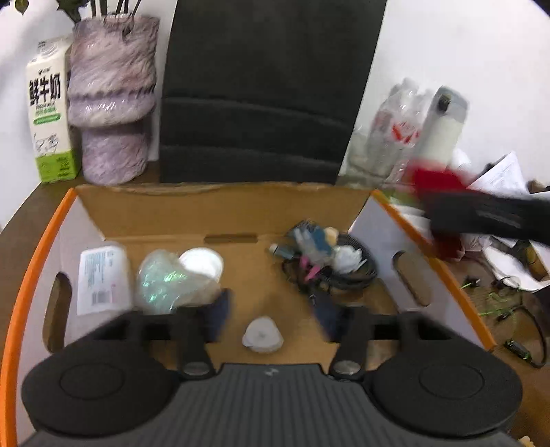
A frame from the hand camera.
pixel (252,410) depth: 5 cm
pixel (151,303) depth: 14 cm
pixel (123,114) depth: 26 cm
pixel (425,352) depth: 6 cm
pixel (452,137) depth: 30 cm
